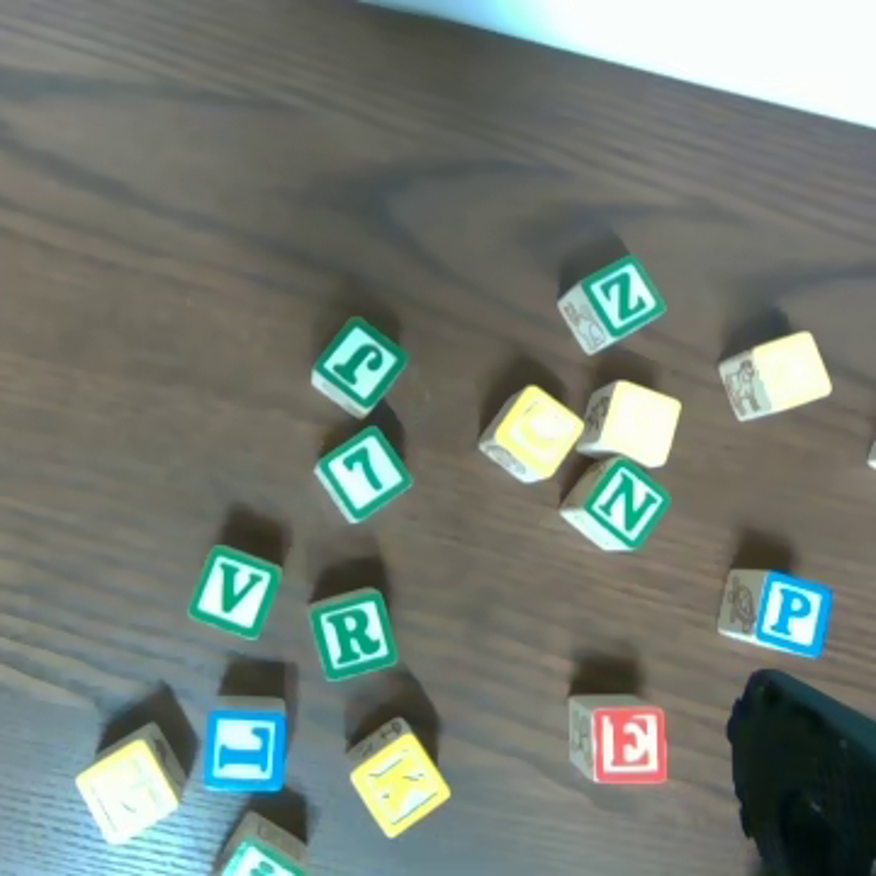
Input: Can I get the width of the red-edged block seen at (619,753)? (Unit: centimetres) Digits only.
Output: 4
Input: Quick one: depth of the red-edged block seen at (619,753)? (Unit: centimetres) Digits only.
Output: 32
